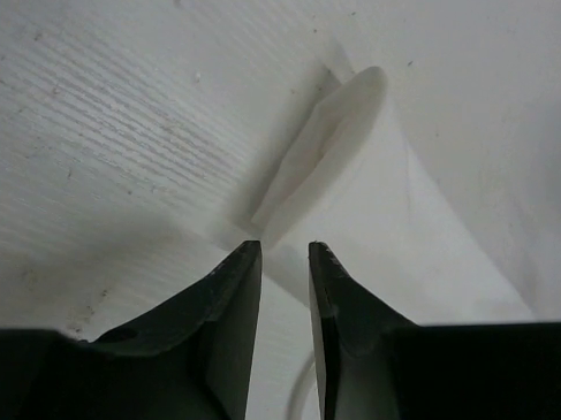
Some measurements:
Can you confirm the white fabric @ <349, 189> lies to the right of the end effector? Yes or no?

Yes.

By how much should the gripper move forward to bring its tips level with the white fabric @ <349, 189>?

5.5 cm.

